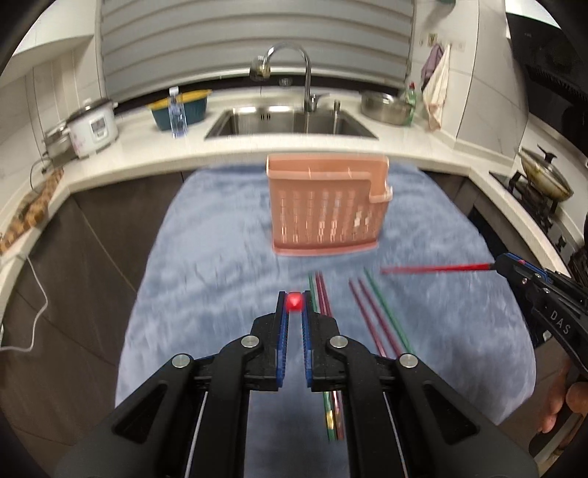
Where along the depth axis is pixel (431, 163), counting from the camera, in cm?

Roughly 62.4 centimetres

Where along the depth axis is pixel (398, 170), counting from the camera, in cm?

Roughly 60.2 centimetres

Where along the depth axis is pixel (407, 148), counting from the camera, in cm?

Roughly 65.0 centimetres

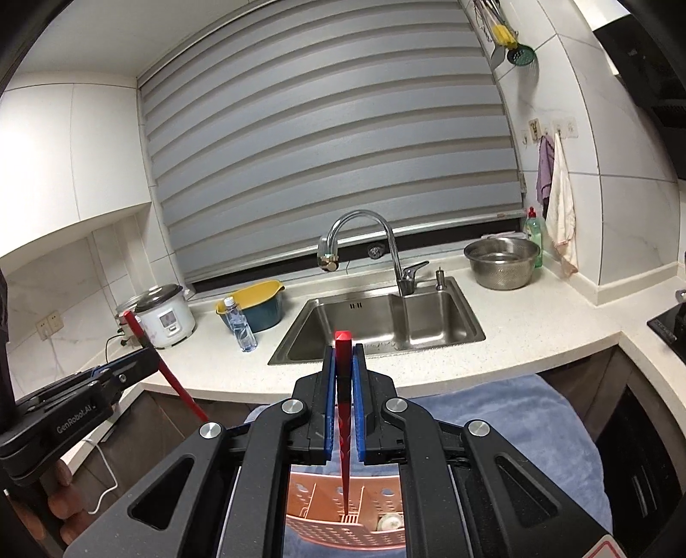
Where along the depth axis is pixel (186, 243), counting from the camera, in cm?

Roughly 117.5 centimetres

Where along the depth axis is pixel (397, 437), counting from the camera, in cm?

Roughly 6.6 centimetres

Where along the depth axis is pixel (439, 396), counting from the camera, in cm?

Roughly 49.7 centimetres

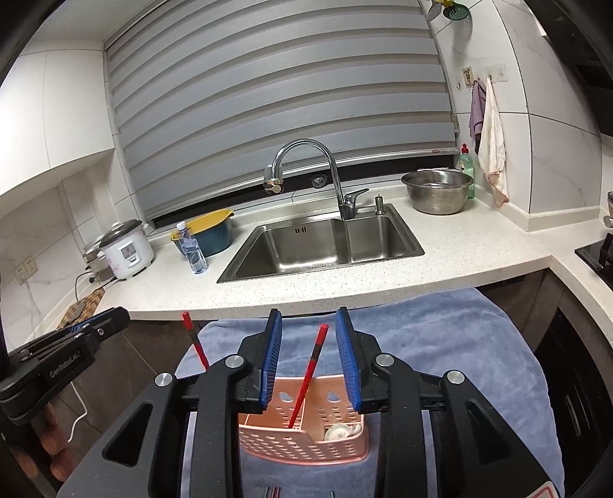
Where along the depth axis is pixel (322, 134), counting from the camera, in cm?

Roughly 88.8 centimetres

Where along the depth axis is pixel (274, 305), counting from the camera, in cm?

Roughly 51.7 centimetres

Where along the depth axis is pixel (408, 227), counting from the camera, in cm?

Roughly 69.0 centimetres

